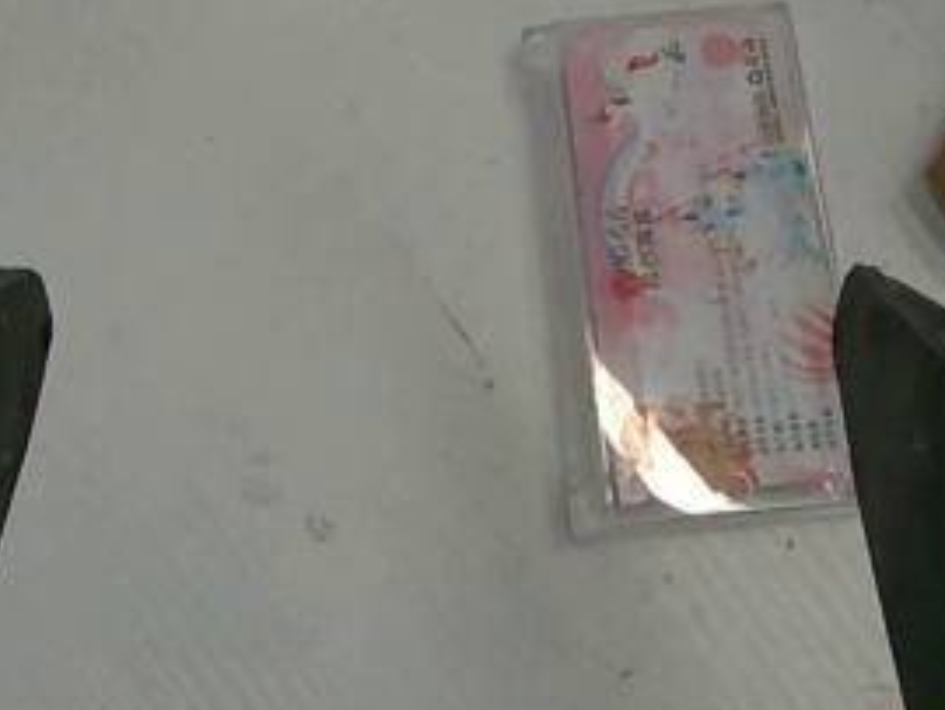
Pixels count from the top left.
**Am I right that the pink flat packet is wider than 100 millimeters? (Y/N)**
N

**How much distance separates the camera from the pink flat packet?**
~298 millimeters

